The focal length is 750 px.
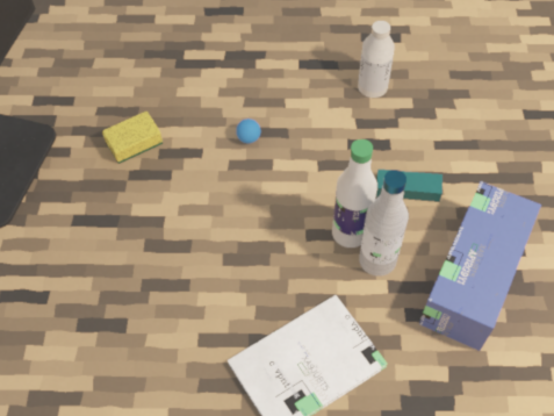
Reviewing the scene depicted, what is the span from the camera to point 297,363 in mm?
1107

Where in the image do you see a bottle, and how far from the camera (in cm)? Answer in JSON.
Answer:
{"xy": [354, 195], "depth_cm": 109.8}

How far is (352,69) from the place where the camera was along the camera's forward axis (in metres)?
1.424

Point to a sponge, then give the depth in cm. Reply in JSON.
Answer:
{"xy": [132, 137], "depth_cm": 130.3}

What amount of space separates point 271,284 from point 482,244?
0.330 m

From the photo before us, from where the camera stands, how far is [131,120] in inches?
52.09

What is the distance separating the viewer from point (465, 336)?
3.641ft

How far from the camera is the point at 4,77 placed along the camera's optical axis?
4.673 ft

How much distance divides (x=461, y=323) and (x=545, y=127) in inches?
18.08

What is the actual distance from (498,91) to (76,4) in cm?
84.4

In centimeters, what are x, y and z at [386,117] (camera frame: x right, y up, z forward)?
(19.7, 16.2, 136.2)

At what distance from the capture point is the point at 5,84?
1.415 meters

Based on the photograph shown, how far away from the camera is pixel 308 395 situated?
1081mm

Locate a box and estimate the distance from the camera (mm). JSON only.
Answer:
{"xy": [480, 266], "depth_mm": 1102}

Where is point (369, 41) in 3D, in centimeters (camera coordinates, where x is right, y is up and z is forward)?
(15.9, 28.5, 129.4)

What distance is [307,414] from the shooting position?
106.6cm
